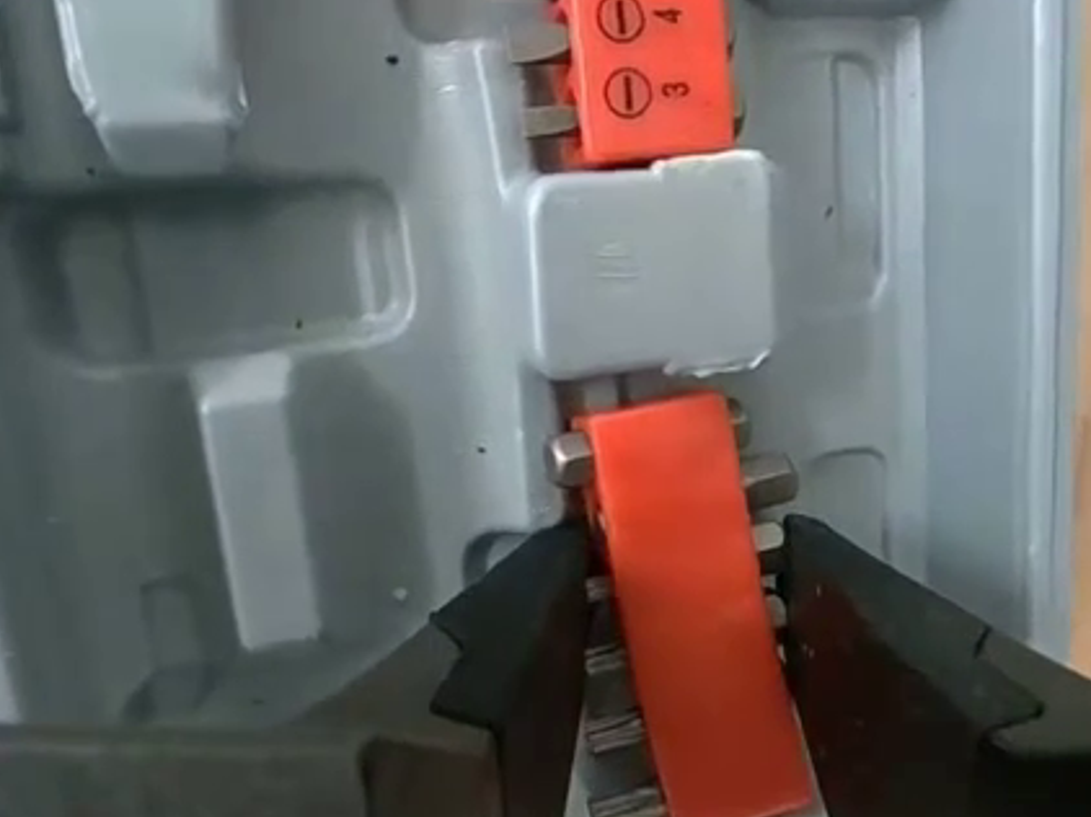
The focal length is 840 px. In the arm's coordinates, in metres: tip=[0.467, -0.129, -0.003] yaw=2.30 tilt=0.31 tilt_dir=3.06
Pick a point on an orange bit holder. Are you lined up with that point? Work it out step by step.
Orange bit holder: at (688, 660)
Spot straight below the gripper: (679, 554)
Offset right in the picture ≈ -0.005 m
Offset up in the picture ≈ -0.006 m
Picture right, in the arm's axes = (cos(yaw), sin(yaw)) = (cos(2.30), sin(2.30)) = (-0.666, 0.746)
Picture up, in the arm's axes = (-sin(yaw), cos(yaw)) = (-0.746, -0.666)
Move = offset right · picture right + offset up · picture up = -0.005 · (-0.666, 0.746) + (-0.006) · (-0.746, -0.666) = (0.008, 0.000) m
New position = tip + move = (0.467, -0.129) + (0.008, 0.000) = (0.475, -0.129) m
Length of the move = √(0.008² + 0.000²) = 0.008 m
Lined up (within 0.02 m)? 0.008 < 0.02, so yes
